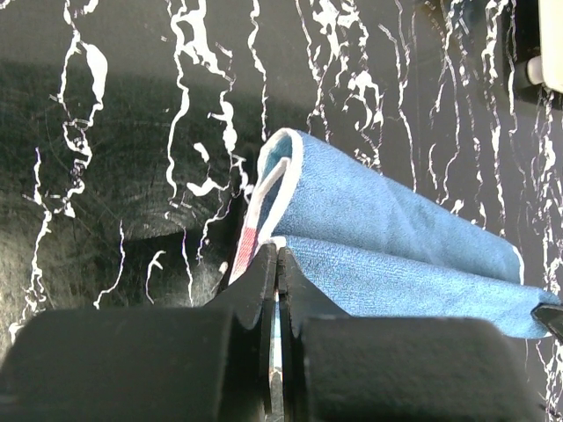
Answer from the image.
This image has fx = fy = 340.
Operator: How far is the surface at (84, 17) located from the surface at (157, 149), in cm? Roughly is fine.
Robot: 7 cm
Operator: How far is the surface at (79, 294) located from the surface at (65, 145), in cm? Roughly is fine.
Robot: 7 cm
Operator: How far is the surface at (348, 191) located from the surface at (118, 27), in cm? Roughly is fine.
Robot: 15 cm
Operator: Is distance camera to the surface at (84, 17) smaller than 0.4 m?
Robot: Yes
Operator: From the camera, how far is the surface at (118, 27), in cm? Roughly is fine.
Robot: 17 cm
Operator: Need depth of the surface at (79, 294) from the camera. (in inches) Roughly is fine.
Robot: 6 in
